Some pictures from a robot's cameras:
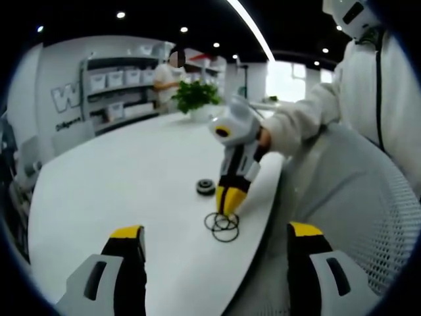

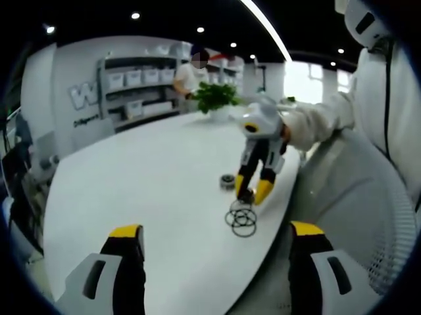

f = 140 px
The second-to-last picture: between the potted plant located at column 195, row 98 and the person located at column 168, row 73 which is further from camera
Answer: the person
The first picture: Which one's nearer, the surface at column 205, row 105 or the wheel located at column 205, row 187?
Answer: the wheel located at column 205, row 187
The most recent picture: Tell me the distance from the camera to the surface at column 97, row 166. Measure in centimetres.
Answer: around 44.4 cm
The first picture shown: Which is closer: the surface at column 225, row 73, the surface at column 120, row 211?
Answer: the surface at column 120, row 211
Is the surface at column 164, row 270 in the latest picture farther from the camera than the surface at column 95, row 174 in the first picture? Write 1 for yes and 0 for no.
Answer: 0
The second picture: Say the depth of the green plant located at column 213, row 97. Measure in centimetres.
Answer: around 88.0 cm
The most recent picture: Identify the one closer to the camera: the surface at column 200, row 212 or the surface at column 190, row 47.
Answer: the surface at column 200, row 212
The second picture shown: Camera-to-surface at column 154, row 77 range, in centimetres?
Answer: around 189.7 cm
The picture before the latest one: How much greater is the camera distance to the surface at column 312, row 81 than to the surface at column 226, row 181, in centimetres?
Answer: around 310.3 cm
